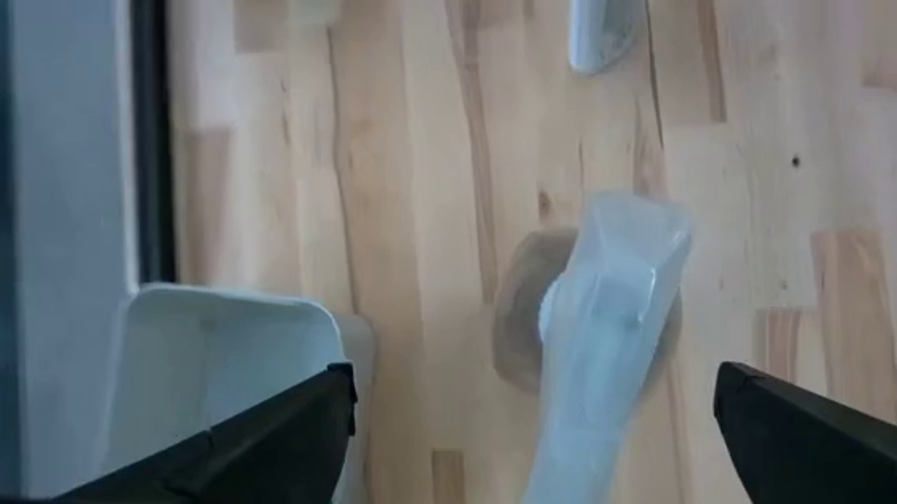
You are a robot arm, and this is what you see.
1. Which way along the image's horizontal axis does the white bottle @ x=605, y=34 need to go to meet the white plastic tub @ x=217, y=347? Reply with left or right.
left
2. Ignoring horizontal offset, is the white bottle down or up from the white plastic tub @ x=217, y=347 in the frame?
up
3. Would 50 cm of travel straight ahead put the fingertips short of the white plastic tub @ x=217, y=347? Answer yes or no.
no
